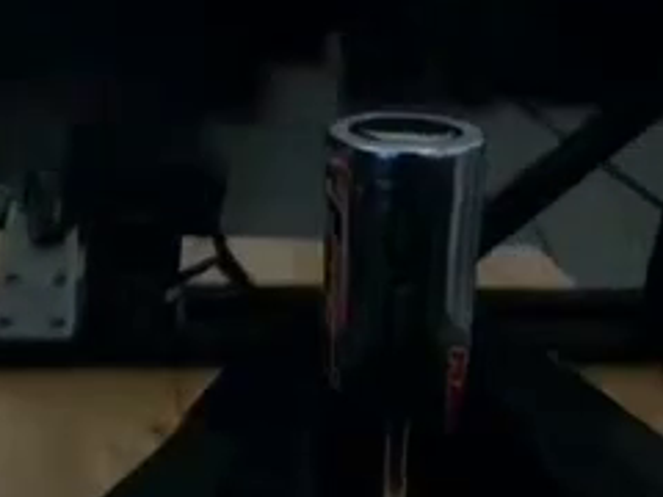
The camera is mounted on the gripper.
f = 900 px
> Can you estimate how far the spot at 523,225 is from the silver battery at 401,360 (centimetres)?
~48 cm
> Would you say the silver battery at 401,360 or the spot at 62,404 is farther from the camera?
The spot at 62,404 is farther.
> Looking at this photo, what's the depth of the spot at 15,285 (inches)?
I'd estimate 22 in.
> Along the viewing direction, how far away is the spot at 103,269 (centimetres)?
Estimated at 52 cm.
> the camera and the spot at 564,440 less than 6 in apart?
Yes
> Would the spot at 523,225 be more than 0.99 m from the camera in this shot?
No
